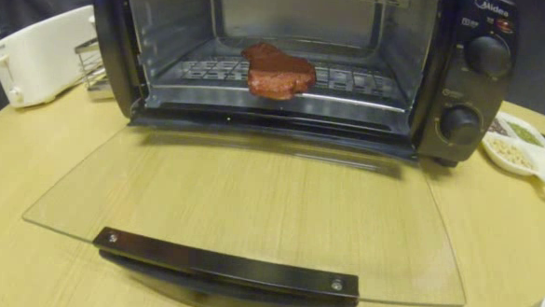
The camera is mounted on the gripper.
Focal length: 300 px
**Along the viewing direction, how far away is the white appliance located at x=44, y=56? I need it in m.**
0.36 m.

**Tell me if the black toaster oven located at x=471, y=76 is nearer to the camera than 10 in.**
Yes

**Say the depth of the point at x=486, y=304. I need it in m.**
About 0.14 m.

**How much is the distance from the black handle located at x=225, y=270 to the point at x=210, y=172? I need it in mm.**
They're about 139 mm apart.

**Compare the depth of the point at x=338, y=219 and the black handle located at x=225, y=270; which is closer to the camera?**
The black handle located at x=225, y=270, by the look of it.

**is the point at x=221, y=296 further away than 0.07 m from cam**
Yes

